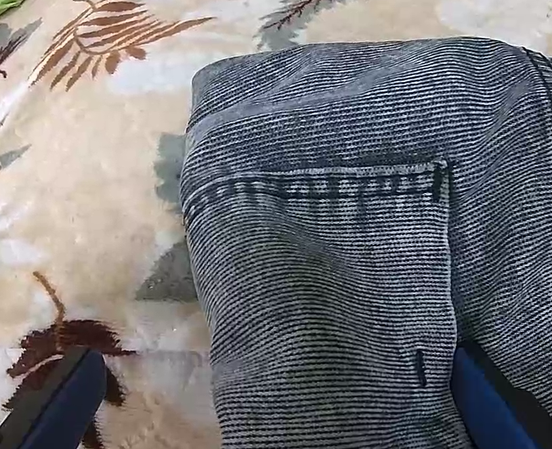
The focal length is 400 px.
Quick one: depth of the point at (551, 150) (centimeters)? ~8.7 centimeters.
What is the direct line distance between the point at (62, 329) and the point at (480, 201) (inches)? ~6.1 inches.
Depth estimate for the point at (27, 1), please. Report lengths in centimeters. ~32.7 centimeters.
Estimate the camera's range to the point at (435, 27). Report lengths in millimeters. ~210 millimeters.
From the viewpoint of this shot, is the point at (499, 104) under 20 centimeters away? Yes.
